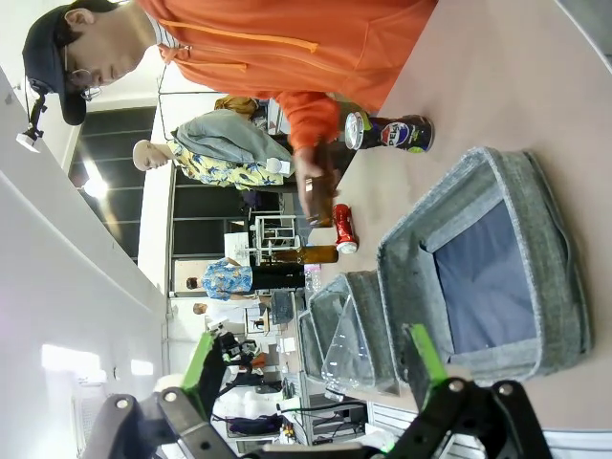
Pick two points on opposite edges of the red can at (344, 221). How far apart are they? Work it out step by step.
Real span ≈ 12.6 cm
Endpoints: (343, 204), (347, 253)
Span in pixels = √((347 - 343)² + (253 - 204)²) = 49 px
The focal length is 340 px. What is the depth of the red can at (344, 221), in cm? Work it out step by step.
Distance from the camera = focal length × real span / span in pixels = 340 × 12.6 / 49 = 87.4 cm
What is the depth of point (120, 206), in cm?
475.3
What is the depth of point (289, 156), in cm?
167.2
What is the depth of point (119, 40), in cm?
45.5
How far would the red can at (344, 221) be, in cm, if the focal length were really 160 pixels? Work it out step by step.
Distance from the camera = focal length × real span / span in pixels = 160 × 12.6 / 49 = 41.1 cm
